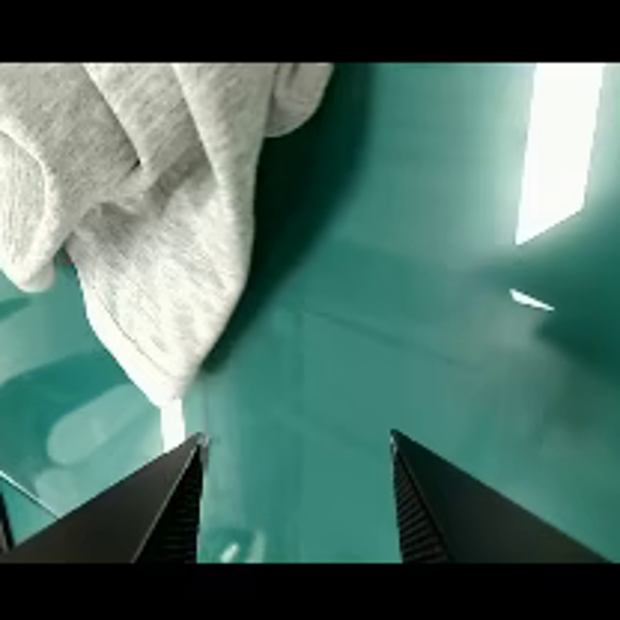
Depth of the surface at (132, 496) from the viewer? 125 millimetres
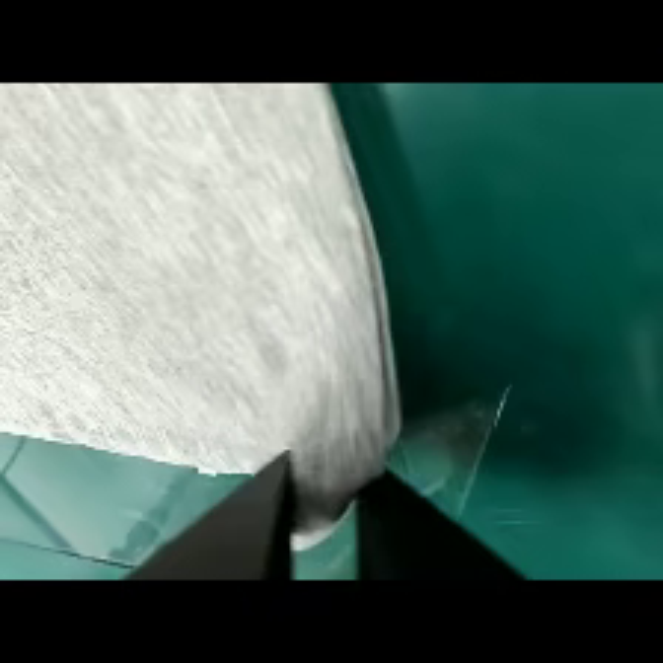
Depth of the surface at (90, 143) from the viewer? 123 millimetres
